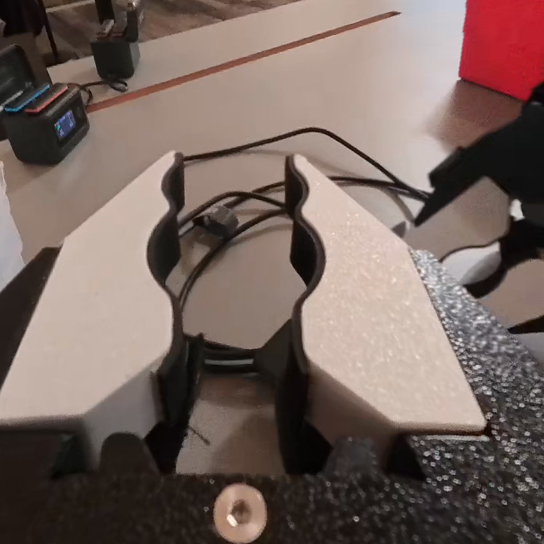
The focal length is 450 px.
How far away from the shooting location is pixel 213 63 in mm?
562

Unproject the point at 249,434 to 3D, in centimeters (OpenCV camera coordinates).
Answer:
(-1.3, 7.6, 23.3)

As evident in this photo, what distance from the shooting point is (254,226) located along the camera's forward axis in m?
0.336

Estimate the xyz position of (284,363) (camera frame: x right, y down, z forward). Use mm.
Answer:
(4, 44, 242)

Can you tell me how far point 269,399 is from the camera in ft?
0.803

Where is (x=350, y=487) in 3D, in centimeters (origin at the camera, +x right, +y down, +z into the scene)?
(0.9, 2.4, 5.7)

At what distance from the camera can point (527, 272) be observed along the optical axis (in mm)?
209

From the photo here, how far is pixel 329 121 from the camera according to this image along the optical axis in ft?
1.460

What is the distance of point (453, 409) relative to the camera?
0.232 ft

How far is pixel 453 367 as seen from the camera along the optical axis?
2.99 inches

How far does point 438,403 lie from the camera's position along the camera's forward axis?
2.81 inches

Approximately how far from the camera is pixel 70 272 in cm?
8.5
